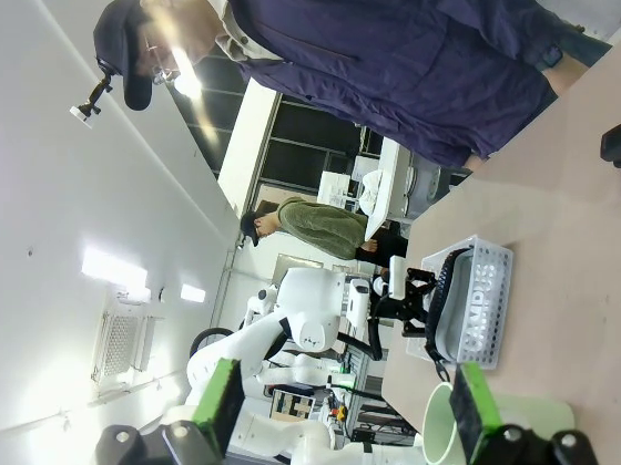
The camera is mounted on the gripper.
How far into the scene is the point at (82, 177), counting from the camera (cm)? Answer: 217.8
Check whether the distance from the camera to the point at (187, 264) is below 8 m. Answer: Yes.
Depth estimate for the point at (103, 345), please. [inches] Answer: 104.3
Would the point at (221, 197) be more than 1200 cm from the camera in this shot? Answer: No.
